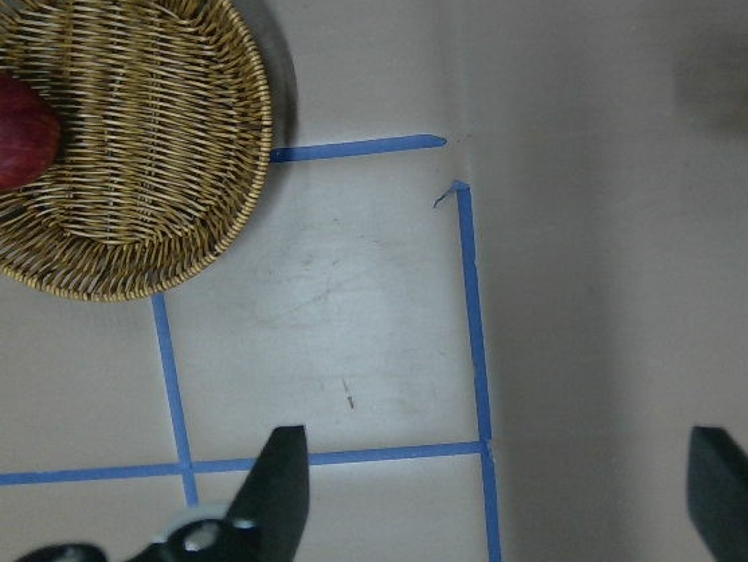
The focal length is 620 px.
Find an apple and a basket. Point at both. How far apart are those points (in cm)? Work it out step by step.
Apple: pixel (28, 118), depth: about 39.6 cm
Basket: pixel (117, 30), depth: about 43.2 cm
Gap across the image: about 7.9 cm
Depth gap = 43.2 - 39.6 = 3.6 cm
Straight-line distance = sqrt(gap across the image^2 + depth gap^2) = sqrt(7.9^2 + 3.6^2) = 8.7 cm
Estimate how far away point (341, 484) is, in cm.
48.5
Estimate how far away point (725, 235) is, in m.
0.449
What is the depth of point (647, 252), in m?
0.452
